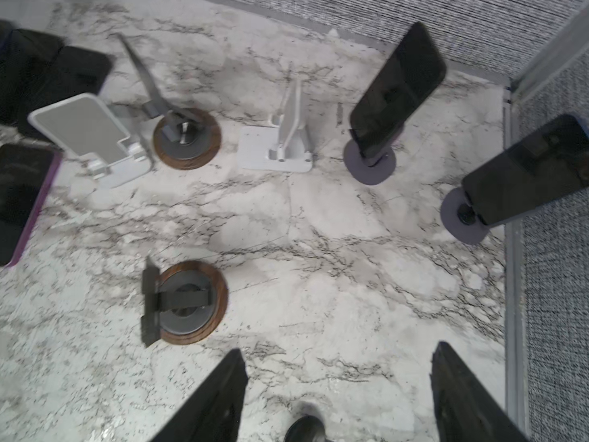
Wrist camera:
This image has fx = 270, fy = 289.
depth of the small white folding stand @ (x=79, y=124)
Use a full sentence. The z-distance from the camera to the small white folding stand @ (x=79, y=124) is 12 inches.
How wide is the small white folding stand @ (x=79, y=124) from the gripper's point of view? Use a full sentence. The small white folding stand @ (x=79, y=124) is roughly 3 inches across.
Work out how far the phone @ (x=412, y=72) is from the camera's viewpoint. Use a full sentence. The phone @ (x=412, y=72) is at a depth of 11 inches.
